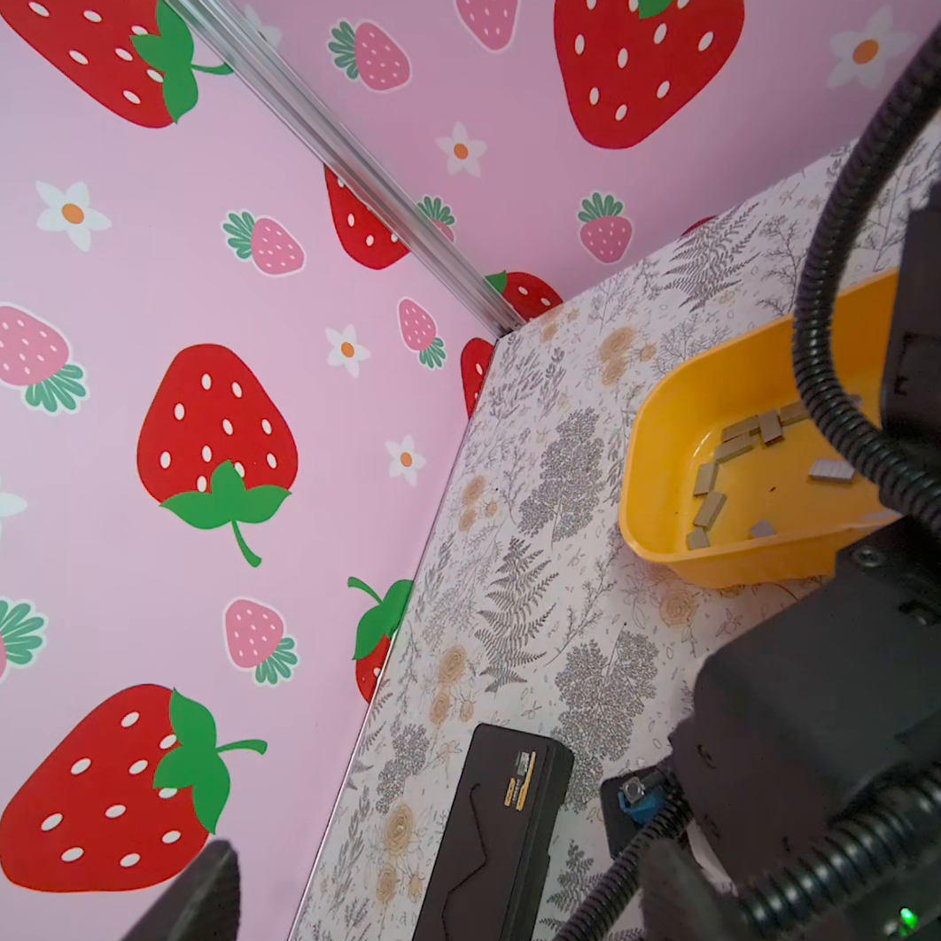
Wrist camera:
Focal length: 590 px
Prompt: Hey, can you tell whether the gripper is left or right of the staples in this picture?
Response: Left

Prompt: Can you tell me if the staples is right or left of the long black box at (x=493, y=849) in this shot?
Response: Right

Prompt: Assuming the long black box at (x=493, y=849) stays put, should the staples be carried down or up in the picture to reach it?
Response: Down

